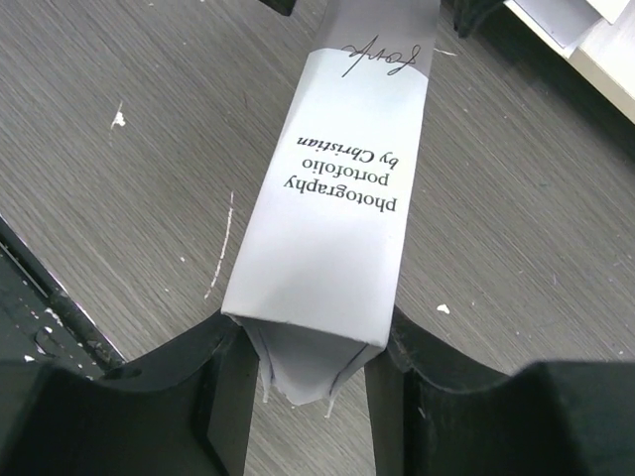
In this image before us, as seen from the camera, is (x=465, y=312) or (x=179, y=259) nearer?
(x=179, y=259)

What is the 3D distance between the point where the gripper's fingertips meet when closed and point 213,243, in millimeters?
170

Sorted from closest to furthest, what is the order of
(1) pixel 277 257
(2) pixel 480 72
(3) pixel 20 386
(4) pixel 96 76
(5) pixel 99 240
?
1. (3) pixel 20 386
2. (1) pixel 277 257
3. (5) pixel 99 240
4. (4) pixel 96 76
5. (2) pixel 480 72

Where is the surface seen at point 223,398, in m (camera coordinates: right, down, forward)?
(-0.018, 0.031, 0.083)

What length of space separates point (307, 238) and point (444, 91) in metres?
0.339

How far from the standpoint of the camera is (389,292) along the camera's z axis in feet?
0.328

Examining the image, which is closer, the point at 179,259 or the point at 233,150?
the point at 179,259

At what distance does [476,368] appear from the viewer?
8.0 centimetres

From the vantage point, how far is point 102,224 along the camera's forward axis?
288 millimetres

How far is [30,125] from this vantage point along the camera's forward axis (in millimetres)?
294

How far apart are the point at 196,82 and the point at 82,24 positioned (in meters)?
0.094

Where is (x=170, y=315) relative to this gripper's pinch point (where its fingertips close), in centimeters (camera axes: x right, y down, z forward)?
(-9.5, 3.2, 13.4)

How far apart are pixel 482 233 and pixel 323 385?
282mm

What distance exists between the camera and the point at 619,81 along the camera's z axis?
0.356 m

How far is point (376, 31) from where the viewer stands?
0.131 meters

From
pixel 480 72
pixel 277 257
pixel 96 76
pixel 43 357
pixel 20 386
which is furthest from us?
pixel 480 72

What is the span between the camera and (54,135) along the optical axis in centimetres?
29.6

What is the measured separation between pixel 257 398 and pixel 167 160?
0.586 ft

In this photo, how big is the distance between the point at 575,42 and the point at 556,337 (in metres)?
0.240

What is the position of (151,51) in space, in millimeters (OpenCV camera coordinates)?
(-128, -144, 330)

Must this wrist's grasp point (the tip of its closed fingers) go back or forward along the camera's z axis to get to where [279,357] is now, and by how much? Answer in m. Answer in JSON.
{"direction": "back", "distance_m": 0.035}

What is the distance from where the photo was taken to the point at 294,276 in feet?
0.330

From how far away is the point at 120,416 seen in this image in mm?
46

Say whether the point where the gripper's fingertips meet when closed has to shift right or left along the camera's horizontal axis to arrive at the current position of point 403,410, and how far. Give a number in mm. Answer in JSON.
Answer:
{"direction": "right", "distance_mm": 17}

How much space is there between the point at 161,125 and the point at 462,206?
0.816 ft

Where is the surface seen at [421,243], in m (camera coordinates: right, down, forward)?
(0.083, 0.005, 0.343)

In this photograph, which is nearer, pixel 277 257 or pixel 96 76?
pixel 277 257
